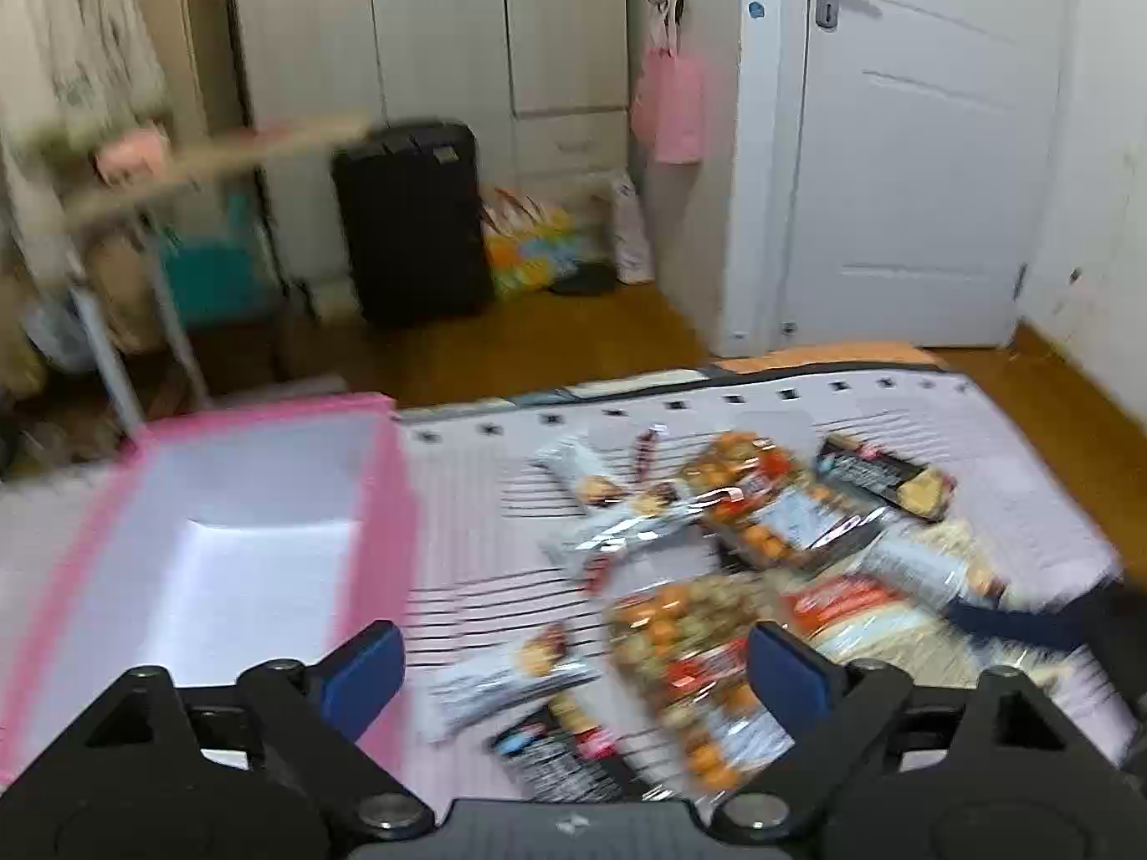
Check whether the width of the mixed-nut packet at pixel column 540, row 663 is under 6.7 cm. Yes or no?
Answer:
yes
real length of the mixed-nut packet at pixel column 540, row 663?
Answer:
9.5 cm
Checking: how far is the mixed-nut packet at pixel column 540, row 663 from the pink box at pixel column 248, row 535?
Answer:
26.4 cm
